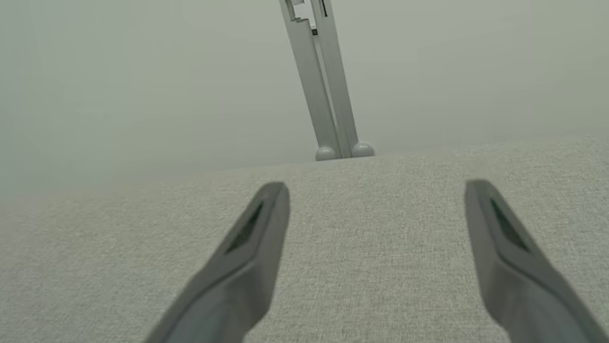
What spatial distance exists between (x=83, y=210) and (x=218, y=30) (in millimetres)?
381

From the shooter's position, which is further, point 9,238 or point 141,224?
point 9,238

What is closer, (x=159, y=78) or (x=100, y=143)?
(x=159, y=78)

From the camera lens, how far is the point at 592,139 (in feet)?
1.270

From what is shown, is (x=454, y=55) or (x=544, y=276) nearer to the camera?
(x=544, y=276)

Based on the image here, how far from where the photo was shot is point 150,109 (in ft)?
2.817

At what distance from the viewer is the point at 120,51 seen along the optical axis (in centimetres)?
81.1

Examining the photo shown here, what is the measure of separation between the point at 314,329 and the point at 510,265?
0.678ft

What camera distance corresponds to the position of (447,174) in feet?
1.292

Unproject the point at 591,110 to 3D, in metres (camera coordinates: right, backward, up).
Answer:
(0.467, -0.664, 0.099)

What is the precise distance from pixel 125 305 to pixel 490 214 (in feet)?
1.002

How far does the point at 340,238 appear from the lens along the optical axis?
33.6 centimetres

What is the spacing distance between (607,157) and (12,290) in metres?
0.516

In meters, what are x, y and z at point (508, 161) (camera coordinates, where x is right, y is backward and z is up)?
(0.187, -0.386, 0.009)

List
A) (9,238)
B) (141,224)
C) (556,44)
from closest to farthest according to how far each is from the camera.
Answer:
(141,224)
(9,238)
(556,44)

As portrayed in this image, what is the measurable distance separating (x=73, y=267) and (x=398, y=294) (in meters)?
0.282

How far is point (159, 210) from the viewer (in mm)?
460

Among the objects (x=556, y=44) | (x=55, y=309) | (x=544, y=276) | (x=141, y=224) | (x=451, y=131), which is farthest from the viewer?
(x=451, y=131)

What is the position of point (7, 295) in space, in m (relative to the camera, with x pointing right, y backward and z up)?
(-0.241, -0.388, -0.101)

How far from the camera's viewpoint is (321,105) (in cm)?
77.3

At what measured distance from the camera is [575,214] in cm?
29.7

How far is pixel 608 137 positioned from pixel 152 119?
75.1cm

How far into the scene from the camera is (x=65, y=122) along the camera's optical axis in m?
0.917
